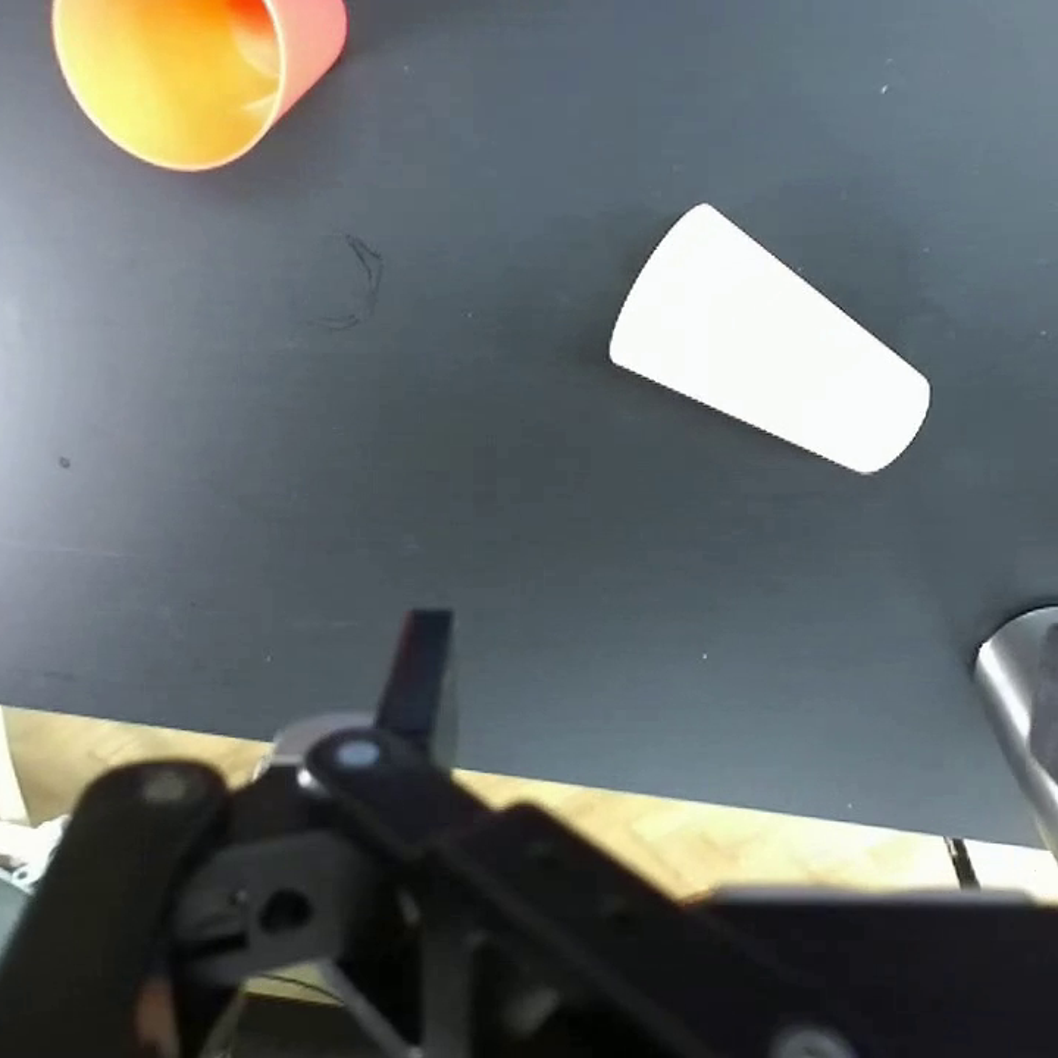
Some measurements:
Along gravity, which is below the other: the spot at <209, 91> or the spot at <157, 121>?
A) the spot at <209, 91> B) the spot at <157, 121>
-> A) the spot at <209, 91>
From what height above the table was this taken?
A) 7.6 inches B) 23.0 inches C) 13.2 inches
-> B) 23.0 inches
